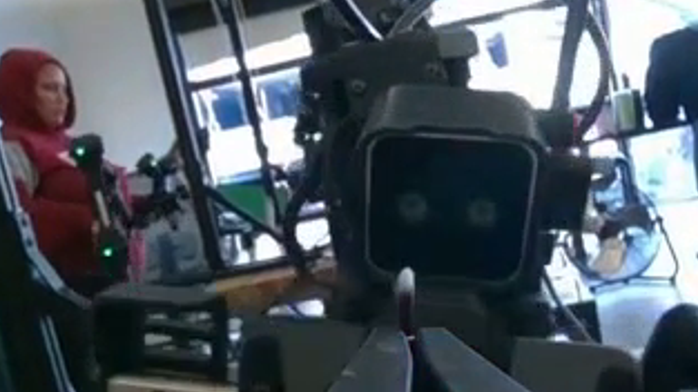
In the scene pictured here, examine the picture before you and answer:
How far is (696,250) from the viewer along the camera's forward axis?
3718 mm

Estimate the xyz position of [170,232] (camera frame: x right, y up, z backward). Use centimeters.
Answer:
(-48.9, -10.2, -200.4)

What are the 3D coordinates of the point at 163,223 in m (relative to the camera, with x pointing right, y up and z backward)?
(-0.512, -0.079, -2.021)

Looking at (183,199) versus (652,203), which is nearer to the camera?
(183,199)

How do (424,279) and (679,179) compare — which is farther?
(679,179)

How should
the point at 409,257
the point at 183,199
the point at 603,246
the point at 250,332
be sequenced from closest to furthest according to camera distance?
the point at 250,332
the point at 409,257
the point at 183,199
the point at 603,246

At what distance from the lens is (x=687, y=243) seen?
3.770m

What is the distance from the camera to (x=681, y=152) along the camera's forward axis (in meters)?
3.844

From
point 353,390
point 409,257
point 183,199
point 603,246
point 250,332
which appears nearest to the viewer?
point 353,390

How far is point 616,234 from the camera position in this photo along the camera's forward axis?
144.90 inches

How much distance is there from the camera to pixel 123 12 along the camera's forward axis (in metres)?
3.924

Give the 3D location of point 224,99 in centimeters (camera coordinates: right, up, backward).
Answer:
(-60.9, 47.0, -360.4)

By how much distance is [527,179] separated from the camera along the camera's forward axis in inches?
7.21

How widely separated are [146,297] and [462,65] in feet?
0.448

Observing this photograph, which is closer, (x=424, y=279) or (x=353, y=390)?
(x=353, y=390)

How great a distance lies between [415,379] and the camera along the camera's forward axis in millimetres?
91

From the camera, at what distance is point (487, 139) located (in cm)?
18.1

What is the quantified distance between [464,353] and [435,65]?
177 millimetres

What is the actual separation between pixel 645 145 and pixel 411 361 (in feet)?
13.515

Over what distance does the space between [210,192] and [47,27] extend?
2.567 metres

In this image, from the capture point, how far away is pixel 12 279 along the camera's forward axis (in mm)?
654

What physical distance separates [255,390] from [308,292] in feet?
5.149

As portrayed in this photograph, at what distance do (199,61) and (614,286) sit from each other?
232.6 cm
